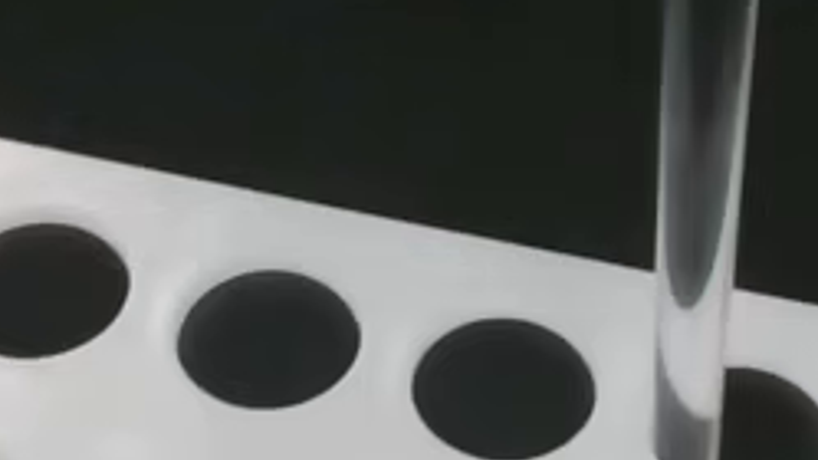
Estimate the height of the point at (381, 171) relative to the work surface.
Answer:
about 0 millimeters
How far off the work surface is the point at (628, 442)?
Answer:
about 87 millimeters
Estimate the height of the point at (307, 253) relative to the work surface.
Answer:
about 86 millimeters
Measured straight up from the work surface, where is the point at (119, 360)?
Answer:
about 86 millimeters
